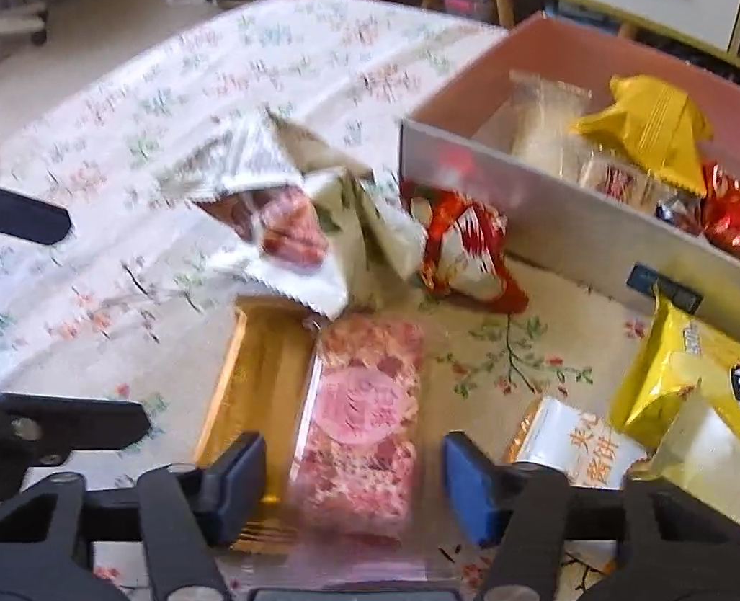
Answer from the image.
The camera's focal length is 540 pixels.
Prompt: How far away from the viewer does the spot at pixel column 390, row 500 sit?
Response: I'd estimate 0.137 m.

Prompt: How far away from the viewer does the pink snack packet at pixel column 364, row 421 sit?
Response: I'd estimate 0.152 m.

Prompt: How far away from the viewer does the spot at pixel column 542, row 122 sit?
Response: I'd estimate 0.259 m.

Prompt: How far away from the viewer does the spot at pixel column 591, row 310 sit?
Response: I'd estimate 0.207 m.

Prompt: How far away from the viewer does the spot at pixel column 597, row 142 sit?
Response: I'd estimate 0.235 m.

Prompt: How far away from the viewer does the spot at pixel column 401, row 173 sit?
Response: I'd estimate 0.237 m.

